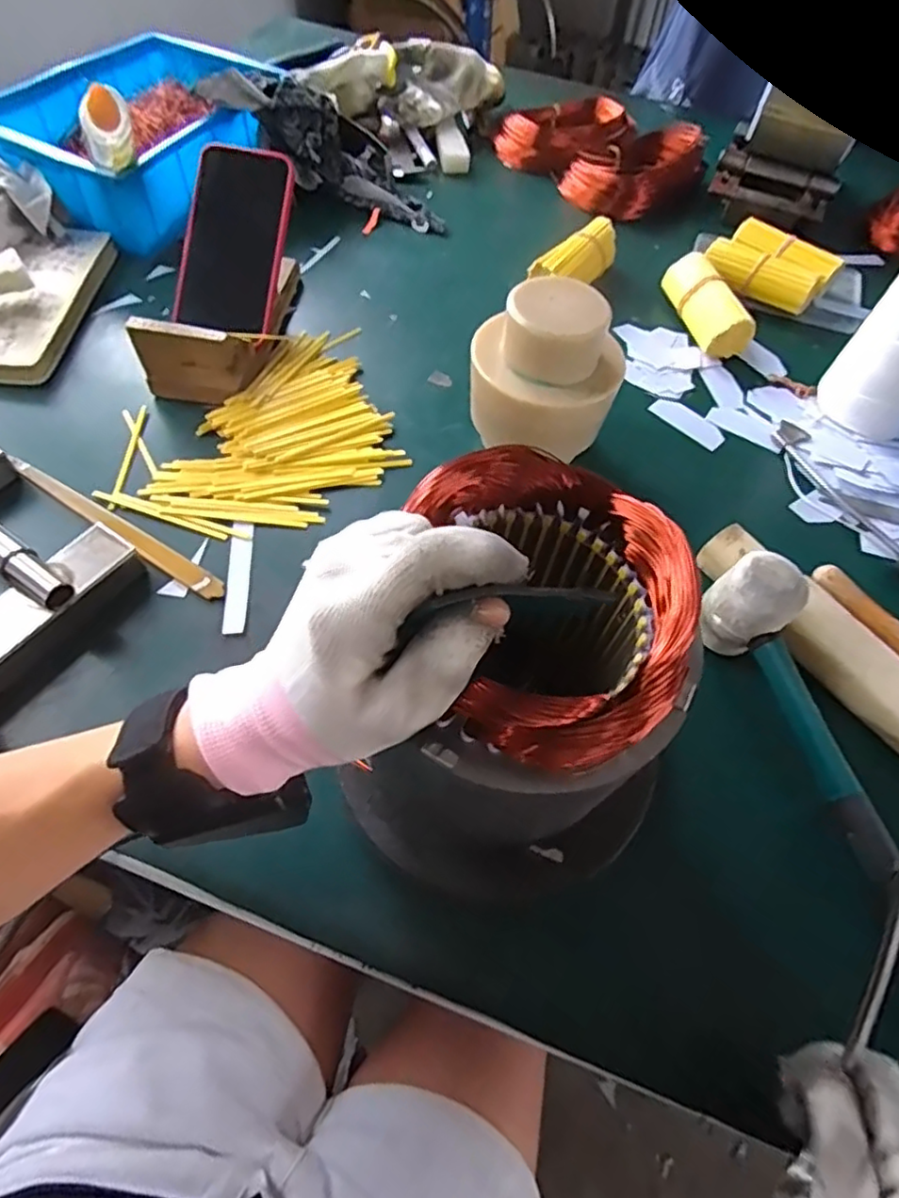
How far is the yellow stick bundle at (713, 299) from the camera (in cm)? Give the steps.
Edges: (673, 263), (742, 352)
True size ≈ 11.2 cm
Apparent size = √((742 − 673)² + (352 − 263)²) = 113 px
Focal length ≈ 620 px
Distance = focal length × true size ÷ apparent size = 620 × 11.2 ÷ 113 = 61.5 cm
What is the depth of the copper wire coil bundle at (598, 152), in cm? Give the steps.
Edges: (497, 124), (693, 186)
True size ≈ 26.4 cm
Apparent size = √((693 − 497)² + (186 − 124)²) = 206 px
Distance = focal length × true size ÷ apparent size = 620 × 26.4 ÷ 206 = 79.5 cm
